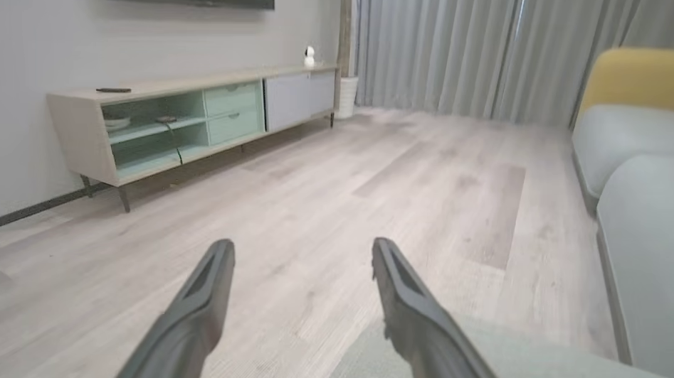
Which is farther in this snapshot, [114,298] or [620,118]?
[620,118]

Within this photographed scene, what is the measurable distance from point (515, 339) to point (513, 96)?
3.418 metres

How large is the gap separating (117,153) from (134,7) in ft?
2.440

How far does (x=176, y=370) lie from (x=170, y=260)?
50.09 inches

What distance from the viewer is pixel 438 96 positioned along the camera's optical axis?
12.128ft

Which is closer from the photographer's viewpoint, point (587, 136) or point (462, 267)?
point (462, 267)

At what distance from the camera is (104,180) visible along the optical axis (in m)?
1.444

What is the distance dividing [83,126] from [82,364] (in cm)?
104.3

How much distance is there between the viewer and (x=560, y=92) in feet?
10.616

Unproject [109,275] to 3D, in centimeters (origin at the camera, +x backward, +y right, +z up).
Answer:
(-108.3, -77.3, -29.1)

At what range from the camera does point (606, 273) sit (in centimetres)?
113.7

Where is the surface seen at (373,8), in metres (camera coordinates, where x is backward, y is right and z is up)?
(-3.710, 0.357, 1.821)

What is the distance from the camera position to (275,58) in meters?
2.728

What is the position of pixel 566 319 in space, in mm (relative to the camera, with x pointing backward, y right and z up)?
(-1003, 648, -371)

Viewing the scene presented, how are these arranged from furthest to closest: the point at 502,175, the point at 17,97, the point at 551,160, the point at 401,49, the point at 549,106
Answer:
the point at 401,49 > the point at 549,106 > the point at 551,160 > the point at 502,175 > the point at 17,97

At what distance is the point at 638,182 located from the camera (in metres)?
1.159

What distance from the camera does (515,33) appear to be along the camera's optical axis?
3.258 meters

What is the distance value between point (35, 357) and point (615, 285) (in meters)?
1.537

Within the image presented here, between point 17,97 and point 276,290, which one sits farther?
point 17,97

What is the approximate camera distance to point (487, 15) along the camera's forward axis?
3.314 metres

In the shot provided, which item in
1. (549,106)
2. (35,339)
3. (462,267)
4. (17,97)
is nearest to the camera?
(35,339)

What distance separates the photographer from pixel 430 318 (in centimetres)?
7.4

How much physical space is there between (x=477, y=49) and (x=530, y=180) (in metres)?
1.880
